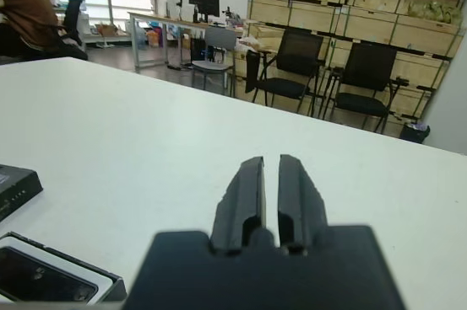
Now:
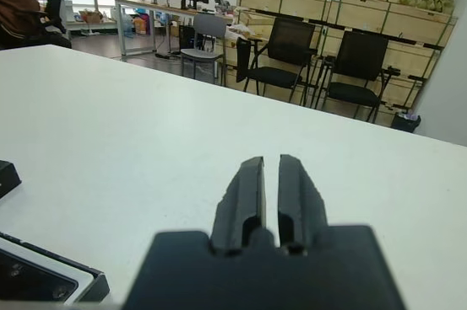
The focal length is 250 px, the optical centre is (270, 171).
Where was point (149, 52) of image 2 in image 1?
[162, 64]
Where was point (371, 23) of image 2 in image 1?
[380, 34]
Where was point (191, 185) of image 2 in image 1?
[202, 194]
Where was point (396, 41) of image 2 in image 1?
[404, 52]
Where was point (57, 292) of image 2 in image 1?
[77, 296]
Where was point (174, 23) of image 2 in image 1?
[186, 35]
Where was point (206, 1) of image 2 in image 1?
[217, 14]
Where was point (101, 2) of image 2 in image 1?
[116, 15]
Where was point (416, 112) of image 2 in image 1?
[425, 122]
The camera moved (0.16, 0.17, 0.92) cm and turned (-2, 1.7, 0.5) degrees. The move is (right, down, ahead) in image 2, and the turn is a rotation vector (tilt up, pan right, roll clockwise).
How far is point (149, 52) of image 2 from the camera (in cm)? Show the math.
Same point in image 1: (162, 64)
Lens distortion: small
Without the rotation = (162, 64) rotated by (2, -1.7, -0.5) degrees = (150, 53)
Parallax in x = 150 − 149 = 1 px, too small to triangulate
Depth ≈ 406.5 cm
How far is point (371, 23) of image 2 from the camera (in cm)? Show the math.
Same point in image 1: (380, 34)
Lens distortion: small
Without the rotation = (380, 34) rotated by (2, -1.7, -0.5) degrees = (372, 23)
Parallax in x = 372 − 371 = 1 px, too small to triangulate
Depth ≈ 237.7 cm
